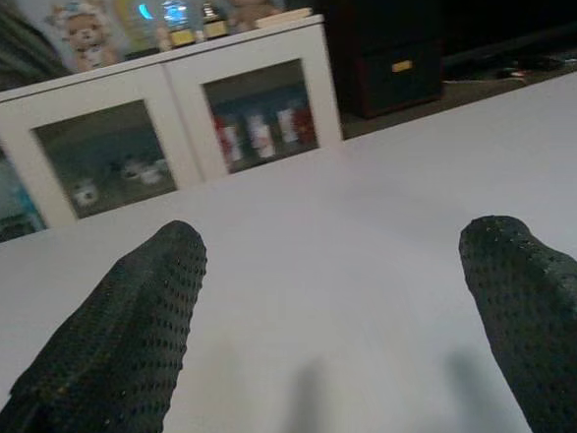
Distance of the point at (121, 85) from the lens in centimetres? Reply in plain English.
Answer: It's 80.4 centimeters away.
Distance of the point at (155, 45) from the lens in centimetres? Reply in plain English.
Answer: It's 99.7 centimeters away.
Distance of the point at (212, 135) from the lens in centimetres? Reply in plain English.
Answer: It's 88.0 centimeters away.
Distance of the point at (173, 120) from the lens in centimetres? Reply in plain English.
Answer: It's 84.9 centimeters away.
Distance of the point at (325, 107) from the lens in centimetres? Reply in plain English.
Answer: It's 92.1 centimeters away.
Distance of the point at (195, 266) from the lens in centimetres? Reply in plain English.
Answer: It's 9.3 centimeters away.
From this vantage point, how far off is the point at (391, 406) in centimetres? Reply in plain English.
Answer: Maybe 18.5 centimeters.
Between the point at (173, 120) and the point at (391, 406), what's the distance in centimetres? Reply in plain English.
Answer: 78.1 centimeters or so.
